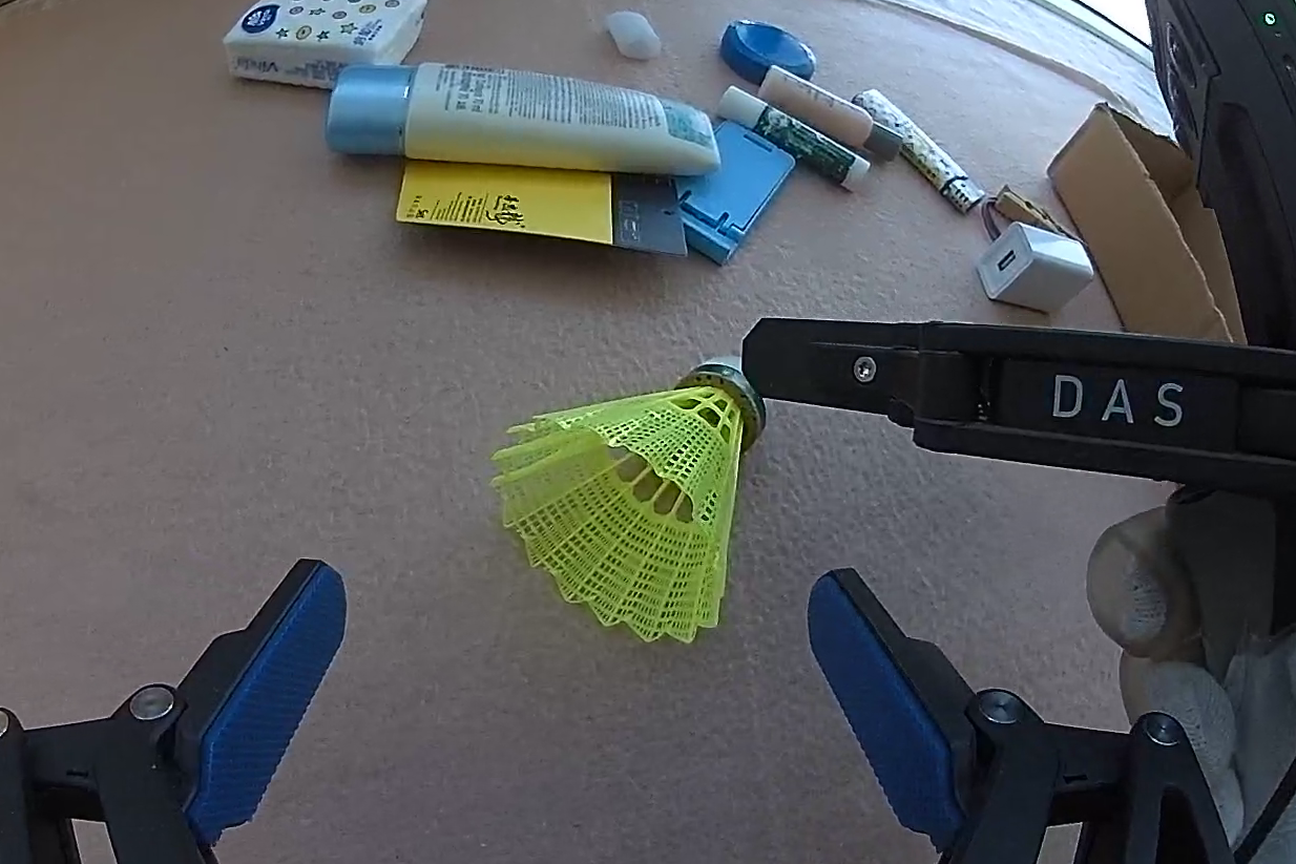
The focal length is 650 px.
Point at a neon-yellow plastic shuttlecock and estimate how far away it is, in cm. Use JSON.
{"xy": [638, 502], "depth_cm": 17.0}
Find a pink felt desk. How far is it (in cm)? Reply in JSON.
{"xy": [154, 355], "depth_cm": 17.3}
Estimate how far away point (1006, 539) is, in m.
0.19
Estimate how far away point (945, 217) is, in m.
0.27
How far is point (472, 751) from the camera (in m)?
0.14
